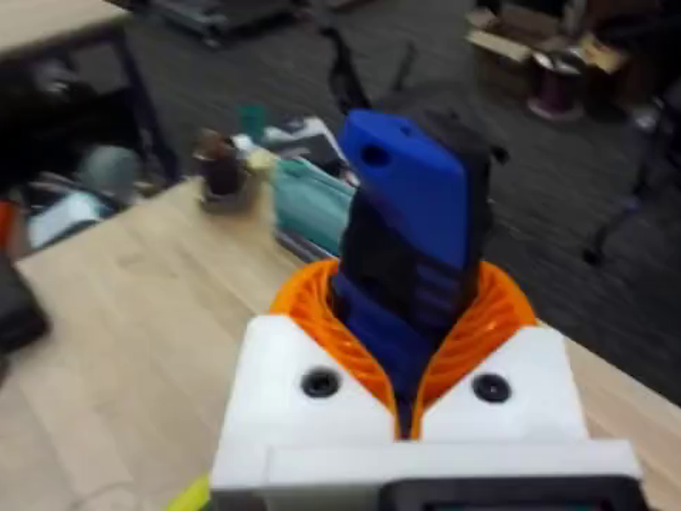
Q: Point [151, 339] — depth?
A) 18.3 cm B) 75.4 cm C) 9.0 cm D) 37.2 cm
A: B
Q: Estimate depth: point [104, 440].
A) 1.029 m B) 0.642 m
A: B
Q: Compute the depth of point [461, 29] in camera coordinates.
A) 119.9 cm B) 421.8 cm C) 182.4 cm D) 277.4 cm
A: B
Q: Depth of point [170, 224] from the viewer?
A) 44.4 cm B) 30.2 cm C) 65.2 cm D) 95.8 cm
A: D
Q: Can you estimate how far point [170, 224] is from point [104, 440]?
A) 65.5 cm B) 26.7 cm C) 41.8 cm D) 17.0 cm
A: C
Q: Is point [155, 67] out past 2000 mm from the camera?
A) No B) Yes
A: B
